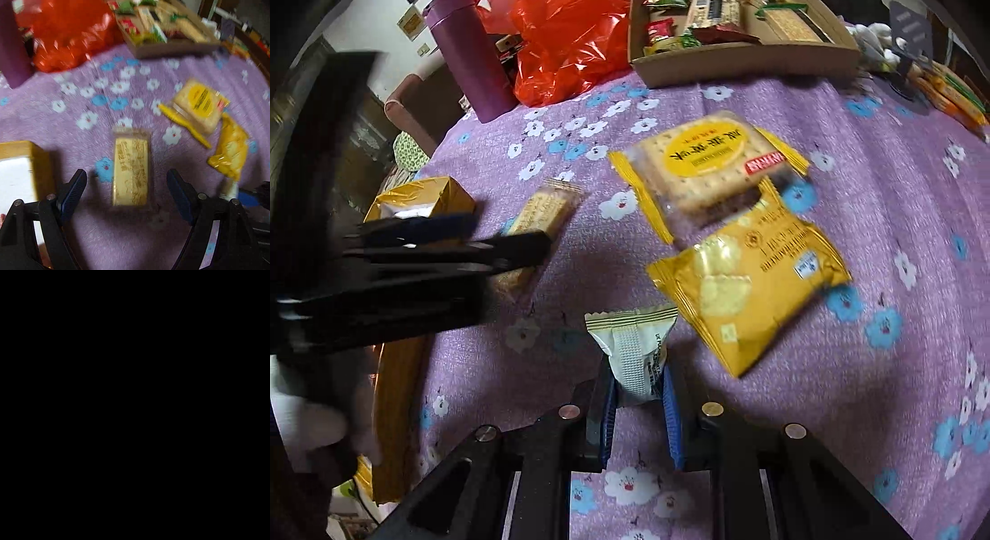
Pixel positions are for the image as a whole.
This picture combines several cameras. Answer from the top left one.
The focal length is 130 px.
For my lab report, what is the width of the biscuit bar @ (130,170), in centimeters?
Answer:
~3.6 cm
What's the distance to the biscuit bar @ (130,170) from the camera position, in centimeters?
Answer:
~12.2 cm
